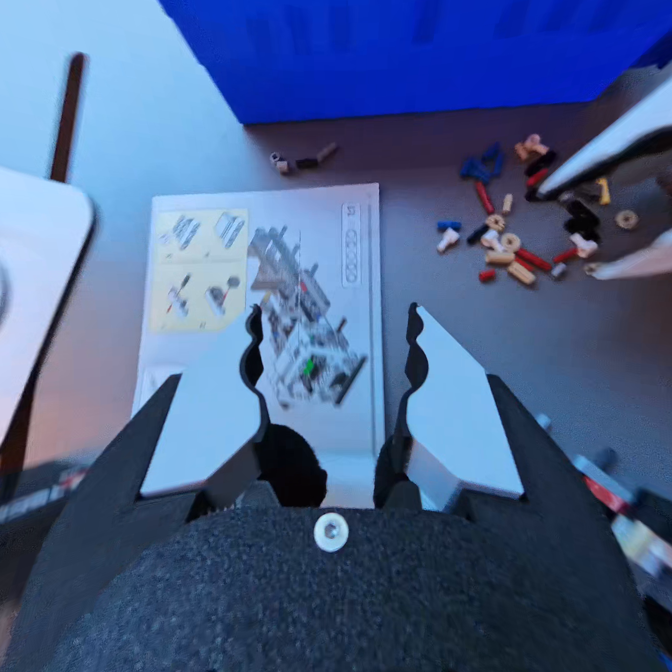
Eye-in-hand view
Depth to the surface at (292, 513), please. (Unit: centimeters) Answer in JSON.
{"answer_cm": 5.2}
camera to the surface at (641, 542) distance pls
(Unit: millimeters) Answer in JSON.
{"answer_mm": 130}
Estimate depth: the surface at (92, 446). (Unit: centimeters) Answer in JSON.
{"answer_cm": 20.6}
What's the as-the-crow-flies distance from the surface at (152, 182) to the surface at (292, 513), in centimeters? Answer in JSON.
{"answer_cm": 27.4}
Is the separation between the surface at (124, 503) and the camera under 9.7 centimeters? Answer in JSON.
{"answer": true}
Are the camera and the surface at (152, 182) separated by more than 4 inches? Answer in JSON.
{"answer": true}
